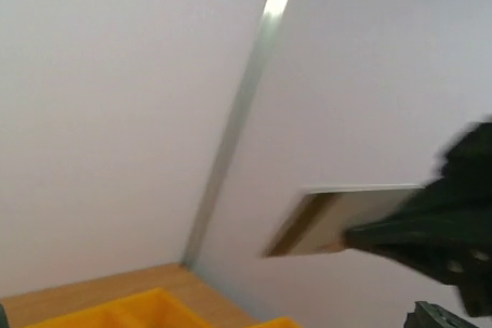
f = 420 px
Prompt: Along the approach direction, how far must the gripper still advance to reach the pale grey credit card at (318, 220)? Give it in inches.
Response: 4 inches

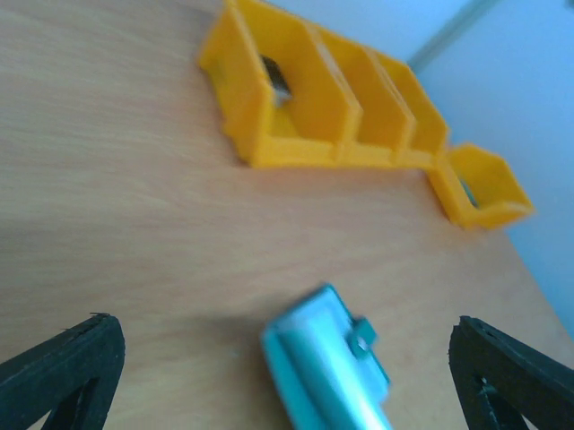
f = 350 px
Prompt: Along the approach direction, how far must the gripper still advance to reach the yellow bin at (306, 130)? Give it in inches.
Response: 13 inches

